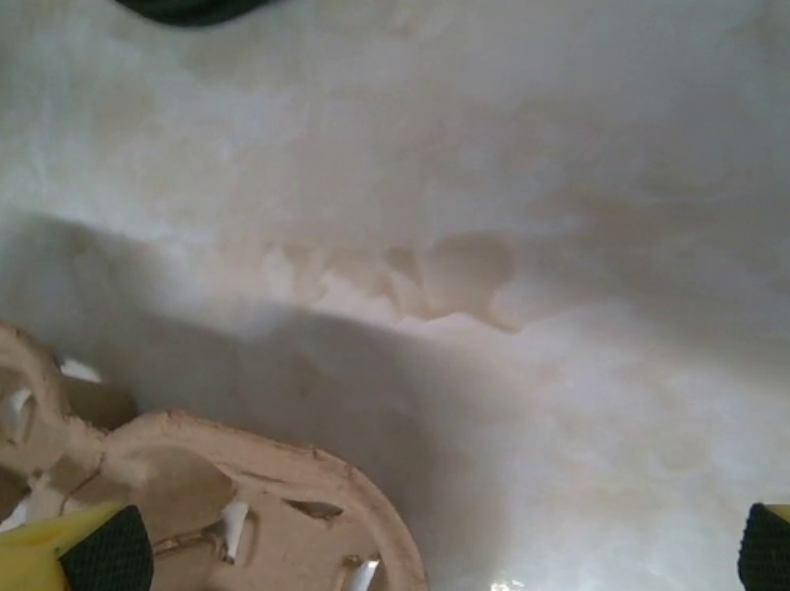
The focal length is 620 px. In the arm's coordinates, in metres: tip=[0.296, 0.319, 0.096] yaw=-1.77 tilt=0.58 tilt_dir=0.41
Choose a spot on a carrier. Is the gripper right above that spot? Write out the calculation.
Carrier: at (175, 462)
Going straight down, the gripper lands at: (552, 434)
Gap right in the picture ≈ -0.103 m
Gap up in the picture ≈ -0.010 m
Picture right, in the arm's axes = (cos(yaw), sin(yaw)) = (cos(-1.77), sin(-1.77)) = (-0.198, -0.980)
Picture up, in the arm's axes = (-sin(yaw), cos(yaw)) = (0.980, -0.198)
Move = gap right × picture right + gap up × picture up = -0.103 × (-0.198, -0.980) + (-0.010) × (0.980, -0.198) = (0.011, 0.103) m
Goal = tip + move = (0.296, 0.319) + (0.011, 0.103) = (0.307, 0.422) m
Distance to move = √(0.011² + 0.103²) = 0.104 m
Lined up (within 0.02 m)? 0.104 ≥ 0.02, so no
